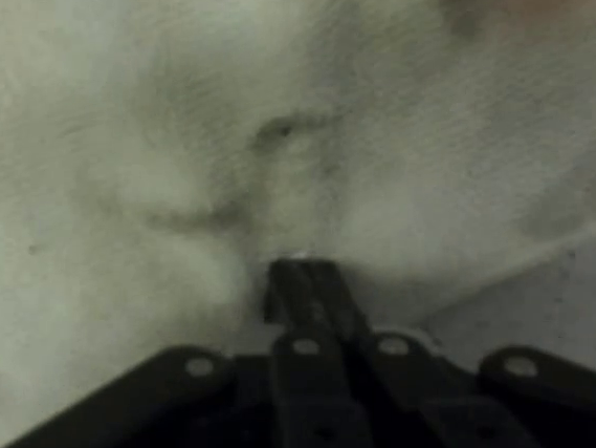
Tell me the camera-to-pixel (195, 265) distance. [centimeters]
16.6
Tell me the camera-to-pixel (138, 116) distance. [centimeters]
15.1
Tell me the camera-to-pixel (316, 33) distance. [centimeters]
15.3
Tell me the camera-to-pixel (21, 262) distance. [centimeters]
15.5
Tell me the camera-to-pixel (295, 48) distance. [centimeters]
15.3
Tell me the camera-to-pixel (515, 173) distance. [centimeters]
17.8
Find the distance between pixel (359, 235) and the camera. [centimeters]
17.4
